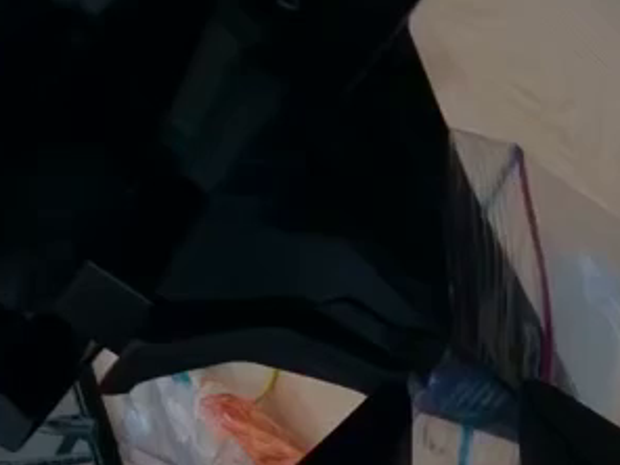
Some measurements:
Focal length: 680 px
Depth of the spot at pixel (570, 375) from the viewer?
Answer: About 33 cm
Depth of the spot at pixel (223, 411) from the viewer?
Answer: About 49 cm
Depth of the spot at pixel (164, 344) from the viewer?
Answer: About 11 cm
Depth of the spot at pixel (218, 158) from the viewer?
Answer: About 9 cm
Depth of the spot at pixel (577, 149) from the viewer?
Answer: About 34 cm
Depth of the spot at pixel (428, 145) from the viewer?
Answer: About 11 cm
